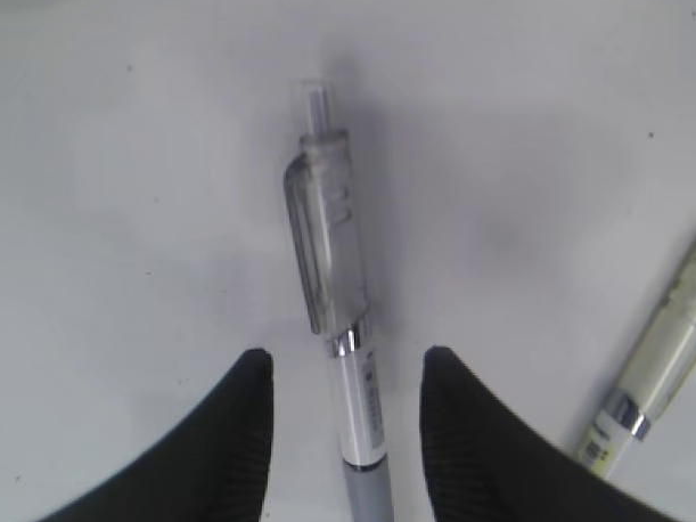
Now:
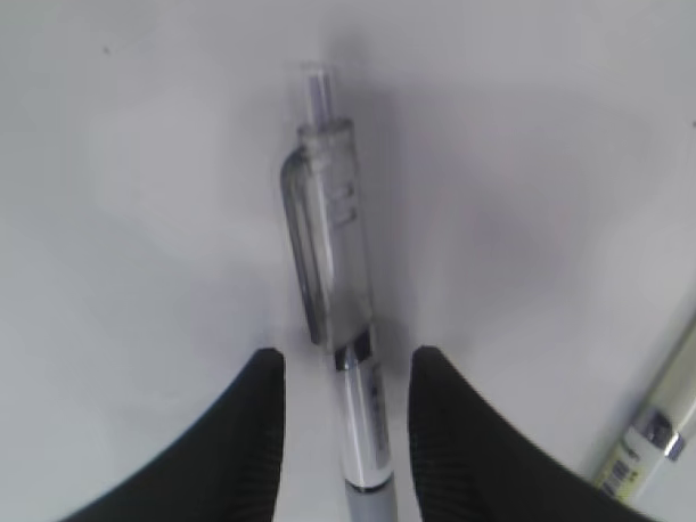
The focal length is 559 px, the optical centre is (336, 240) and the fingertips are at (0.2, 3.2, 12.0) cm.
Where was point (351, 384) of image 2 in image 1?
[347, 370]
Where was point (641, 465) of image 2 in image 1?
[611, 445]
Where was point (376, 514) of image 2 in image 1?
[371, 491]
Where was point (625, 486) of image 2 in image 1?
[598, 464]
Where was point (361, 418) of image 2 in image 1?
[357, 402]
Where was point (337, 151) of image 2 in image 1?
[335, 157]
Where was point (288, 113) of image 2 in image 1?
[290, 125]
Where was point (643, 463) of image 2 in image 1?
[612, 442]
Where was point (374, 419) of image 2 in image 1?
[369, 403]
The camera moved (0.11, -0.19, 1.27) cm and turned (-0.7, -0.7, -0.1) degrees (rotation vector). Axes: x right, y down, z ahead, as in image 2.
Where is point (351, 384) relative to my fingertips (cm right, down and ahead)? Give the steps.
Match in image 1: (347, 370)
Lens distortion: small
Corrected for the turn = (347, 370) rotated by (0.7, 0.7, 0.1) degrees = (354, 363)
Disparity in y = 363 - 384 = -21 px
Pixels from centre = 363 - 240 = 123 px
Depth = (focal length * move down - pixels from centre * move ahead) / disparity = (559 * (-0.19) - 123 * 1.27) / (-21) = (-106.21 - 156.21) / (-21) = -262.42 / (-21) = 12.5 cm
Right of the camera = (x - centre x) * depth / focal length = (351 - 336) * 12.5 / 559 = 0.3 cm
Down from the camera = (y - centre y) * depth / focal length = (384 - 240) * 12.5 / 559 = 3.2 cm
From the fingertips = (right, down, depth) - fingertips = (0.3, 3.2, 12.5) - (0.2, 3.2, 12.0) = (0.1, 0.0, 0.5) cm
If I closed now, would that point be between the fingertips? yes
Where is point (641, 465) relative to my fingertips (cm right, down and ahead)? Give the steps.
Match in image 1: (611, 445)
Lens distortion: small
Corrected for the turn = (611, 445) rotated by (0.7, 0.7, 0.1) degrees = (618, 439)
Disparity in y = 439 - 465 = -26 px
Pixels from centre = 439 - 240 = 199 px
Depth = (focal length * move down - pixels from centre * move ahead) / disparity = (559 * (-0.19) - 199 * 1.27) / (-26) = (-106.21 - 252.73) / (-26) = -358.94 / (-26) = 13.8 cm
Right of the camera = (x - centre x) * depth / focal length = (641 - 336) * 13.8 / 559 = 7.5 cm
Down from the camera = (y - centre y) * depth / focal length = (465 - 240) * 13.8 / 559 = 5.6 cm
From the fingertips = (right, down, depth) - fingertips = (7.5, 5.6, 13.8) - (0.2, 3.2, 12.0) = (7.3, 2.4, 1.8) cm
If I closed now, would that point be between the fingertips? no
